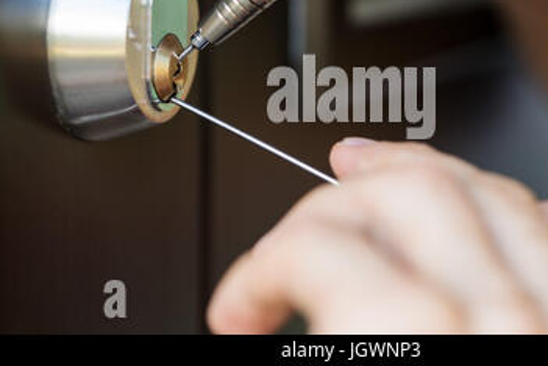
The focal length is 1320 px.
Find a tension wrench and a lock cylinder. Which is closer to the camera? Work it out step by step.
Tension wrench: pixel (253, 139), depth ~ 39.6 cm
Lock cylinder: pixel (119, 33), depth ~ 35.9 cm
Depths: 35.9 < 39.6
Closer: lock cylinder
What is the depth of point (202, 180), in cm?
43.9
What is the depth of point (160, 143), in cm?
40.7
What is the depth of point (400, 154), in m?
0.36
